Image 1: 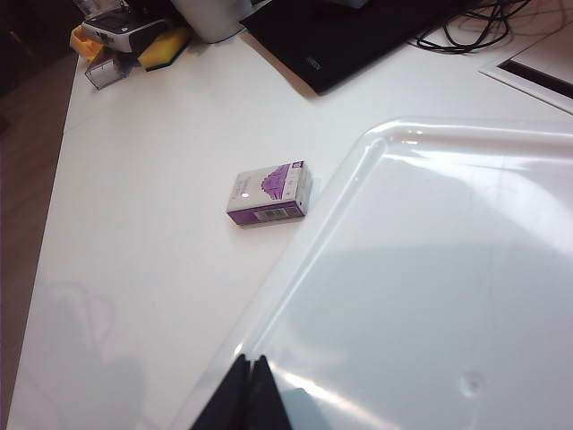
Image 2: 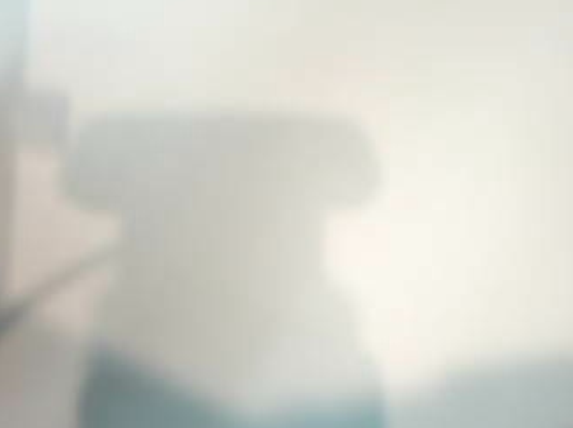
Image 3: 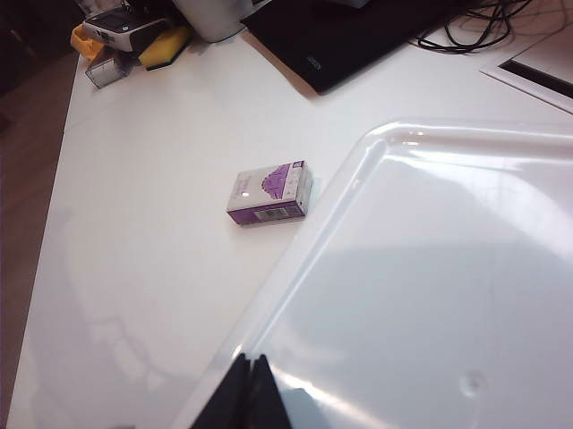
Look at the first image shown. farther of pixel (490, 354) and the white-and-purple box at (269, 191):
The white-and-purple box at (269, 191)
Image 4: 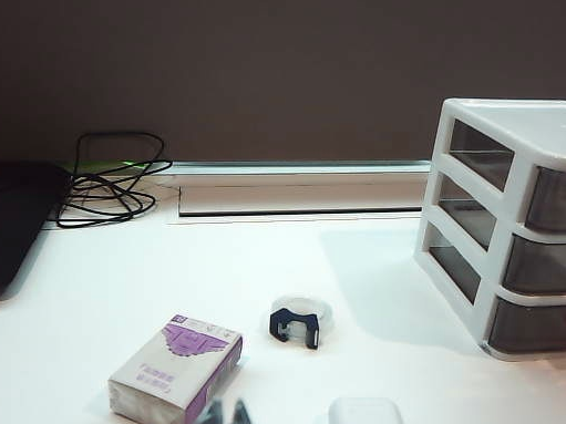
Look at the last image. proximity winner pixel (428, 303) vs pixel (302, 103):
Pixel (428, 303)
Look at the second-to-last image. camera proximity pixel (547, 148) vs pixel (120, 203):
Pixel (547, 148)
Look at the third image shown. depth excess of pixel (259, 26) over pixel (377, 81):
20.2 centimetres
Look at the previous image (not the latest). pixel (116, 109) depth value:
77.3 centimetres
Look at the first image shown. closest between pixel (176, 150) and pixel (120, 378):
Pixel (120, 378)
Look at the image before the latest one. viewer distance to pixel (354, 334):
27.5 centimetres
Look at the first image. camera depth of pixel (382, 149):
39.4 centimetres
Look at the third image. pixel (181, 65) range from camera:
79.5 centimetres
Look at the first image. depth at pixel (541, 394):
21.6 centimetres
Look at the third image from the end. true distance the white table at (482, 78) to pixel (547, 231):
5.0 centimetres
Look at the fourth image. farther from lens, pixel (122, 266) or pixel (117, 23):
Pixel (117, 23)
